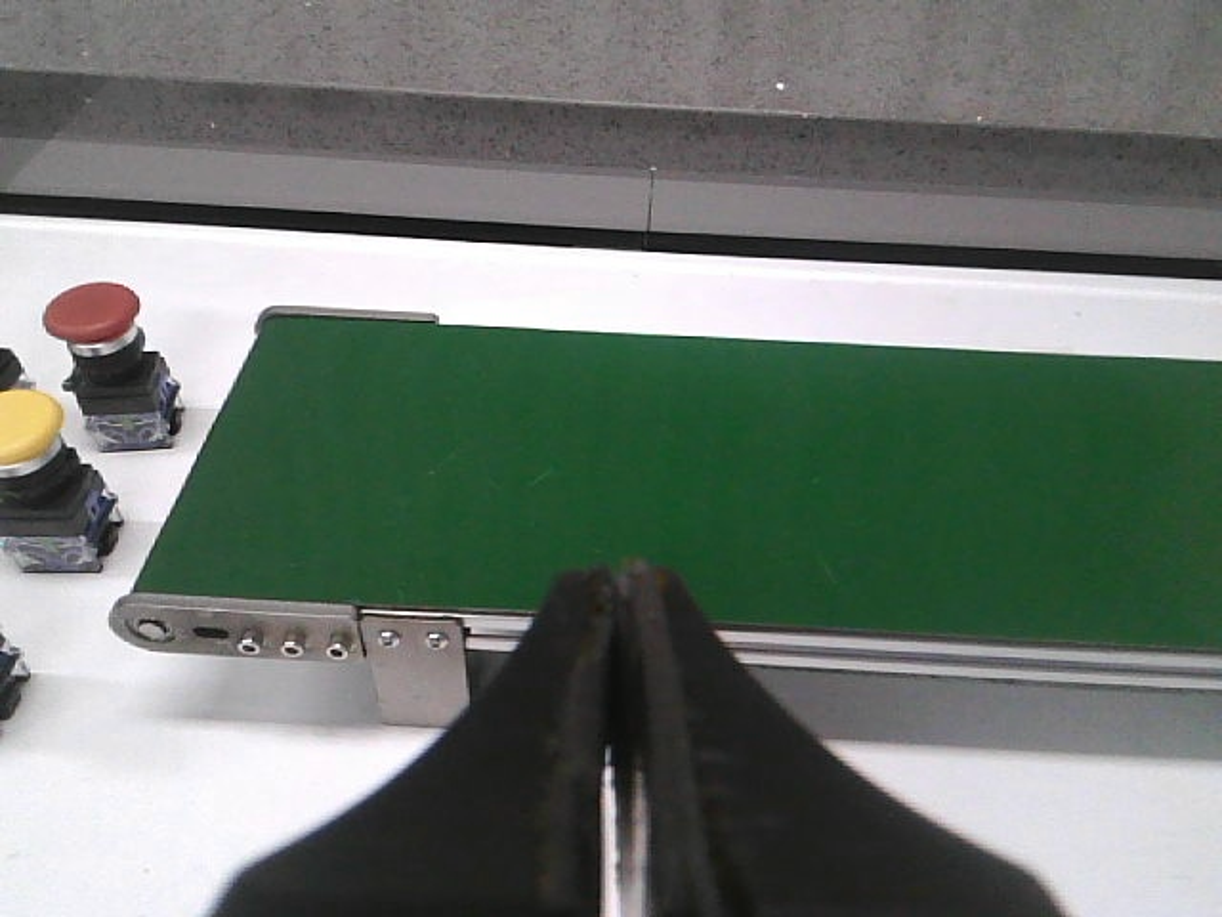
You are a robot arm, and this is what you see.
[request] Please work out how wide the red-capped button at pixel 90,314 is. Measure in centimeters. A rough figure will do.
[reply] 4
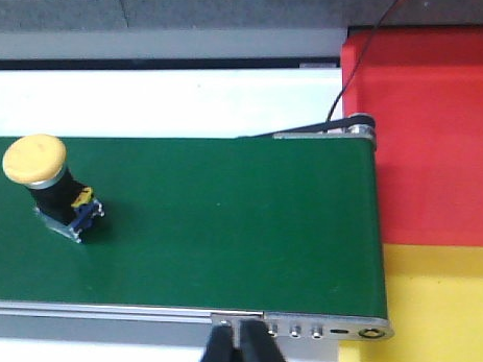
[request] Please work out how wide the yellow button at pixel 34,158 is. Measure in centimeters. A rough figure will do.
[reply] 4
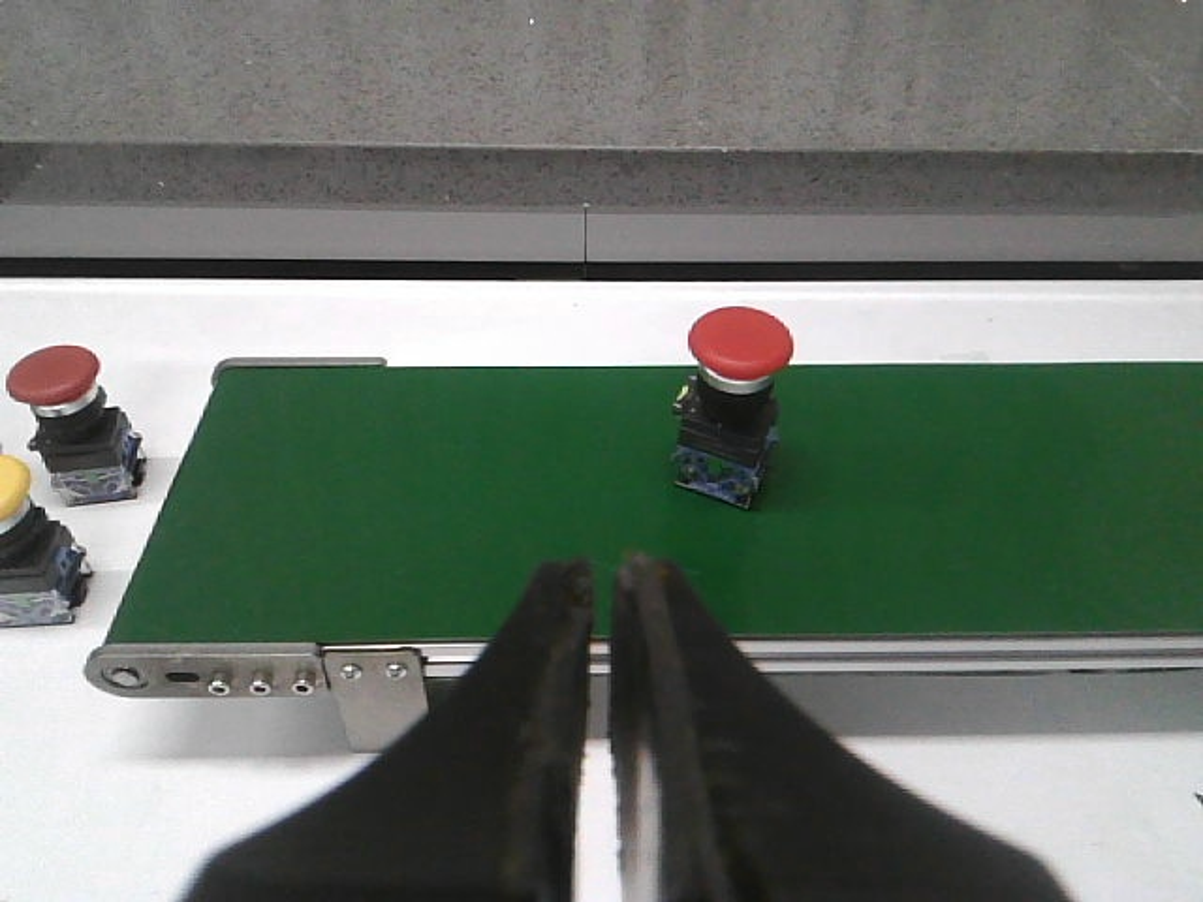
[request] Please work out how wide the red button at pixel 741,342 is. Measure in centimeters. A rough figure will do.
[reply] 4
